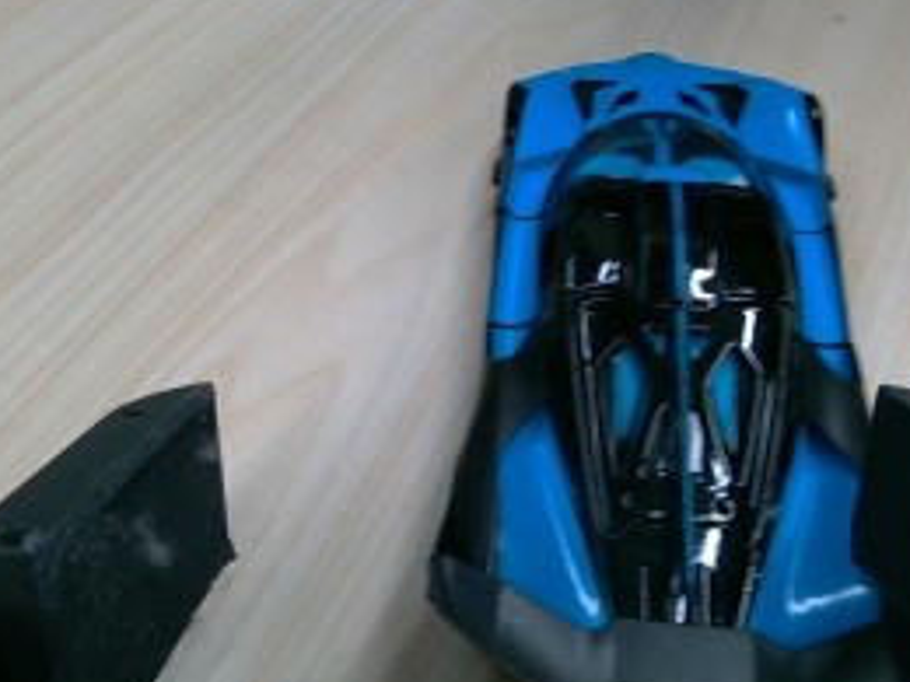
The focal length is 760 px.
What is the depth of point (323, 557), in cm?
13.8
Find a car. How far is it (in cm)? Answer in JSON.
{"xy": [649, 578], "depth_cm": 10.0}
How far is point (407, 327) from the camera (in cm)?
16.4
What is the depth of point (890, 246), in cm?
16.7
